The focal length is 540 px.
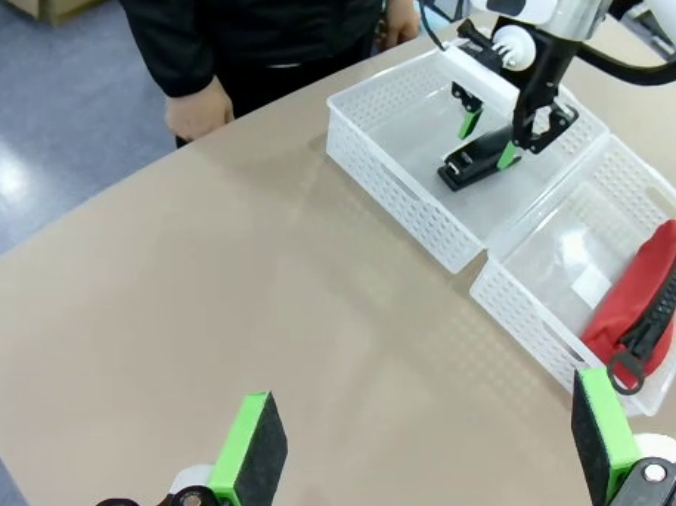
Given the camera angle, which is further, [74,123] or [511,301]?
[74,123]

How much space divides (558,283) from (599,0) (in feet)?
0.98

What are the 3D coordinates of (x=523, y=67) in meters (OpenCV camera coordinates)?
(0.150, -0.153, 0.403)

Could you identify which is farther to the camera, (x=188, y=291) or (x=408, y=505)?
(x=188, y=291)

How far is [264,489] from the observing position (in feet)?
0.39

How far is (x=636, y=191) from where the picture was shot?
0.59m

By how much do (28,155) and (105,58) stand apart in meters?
0.51

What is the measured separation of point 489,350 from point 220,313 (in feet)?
0.82

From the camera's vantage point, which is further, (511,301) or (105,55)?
(105,55)

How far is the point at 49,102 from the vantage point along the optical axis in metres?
1.69

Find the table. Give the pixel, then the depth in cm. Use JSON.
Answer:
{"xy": [195, 295], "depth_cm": 46.2}

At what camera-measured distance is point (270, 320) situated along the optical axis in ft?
1.52

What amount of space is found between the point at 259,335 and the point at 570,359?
27.8 centimetres

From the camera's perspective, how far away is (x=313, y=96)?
612 mm

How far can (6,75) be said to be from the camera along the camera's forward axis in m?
1.72

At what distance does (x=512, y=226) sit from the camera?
1.554 ft

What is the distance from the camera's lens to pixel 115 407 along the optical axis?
1.301 feet

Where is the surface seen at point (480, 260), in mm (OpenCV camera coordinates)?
(146, 8, 537)
